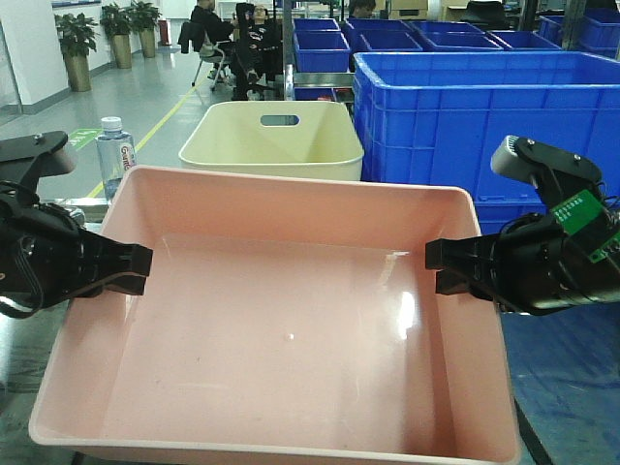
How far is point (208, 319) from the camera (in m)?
0.461
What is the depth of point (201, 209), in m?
0.484
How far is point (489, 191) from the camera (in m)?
0.664
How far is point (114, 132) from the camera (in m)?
0.820
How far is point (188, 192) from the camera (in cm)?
46.6
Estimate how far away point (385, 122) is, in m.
0.623
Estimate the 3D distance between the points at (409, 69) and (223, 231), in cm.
54.4
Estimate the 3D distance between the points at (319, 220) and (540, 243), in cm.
22.4
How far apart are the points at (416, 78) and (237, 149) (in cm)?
37.0
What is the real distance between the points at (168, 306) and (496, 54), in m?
0.746
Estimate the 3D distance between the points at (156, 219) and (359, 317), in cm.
23.2
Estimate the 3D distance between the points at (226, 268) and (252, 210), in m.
0.068
